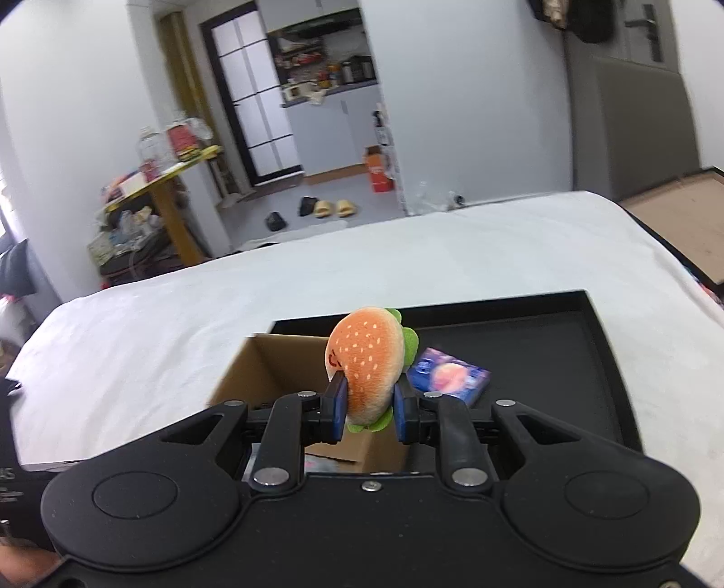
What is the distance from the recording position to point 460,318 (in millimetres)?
394

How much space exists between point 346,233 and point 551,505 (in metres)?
0.699

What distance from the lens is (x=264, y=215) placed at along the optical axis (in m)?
2.438

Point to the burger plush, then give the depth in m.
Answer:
(367, 356), 0.124 m

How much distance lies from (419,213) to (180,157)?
112.8 cm

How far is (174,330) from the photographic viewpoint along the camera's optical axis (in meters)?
0.575

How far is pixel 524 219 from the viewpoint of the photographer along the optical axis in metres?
0.591

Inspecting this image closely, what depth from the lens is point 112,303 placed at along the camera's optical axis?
77.2cm

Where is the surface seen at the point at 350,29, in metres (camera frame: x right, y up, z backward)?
(-0.190, 2.386, -2.282)

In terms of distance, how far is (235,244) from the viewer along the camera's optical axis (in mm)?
2108

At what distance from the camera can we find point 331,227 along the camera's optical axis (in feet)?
6.158

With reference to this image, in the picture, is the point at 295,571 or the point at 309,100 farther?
the point at 309,100

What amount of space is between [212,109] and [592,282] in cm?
352.9

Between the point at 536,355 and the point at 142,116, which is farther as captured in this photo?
the point at 142,116

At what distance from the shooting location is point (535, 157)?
1457 mm

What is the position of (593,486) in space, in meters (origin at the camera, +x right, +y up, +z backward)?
(0.042, -0.035, -0.046)

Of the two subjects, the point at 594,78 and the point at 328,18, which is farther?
the point at 328,18

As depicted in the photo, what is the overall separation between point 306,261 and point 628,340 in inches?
22.27
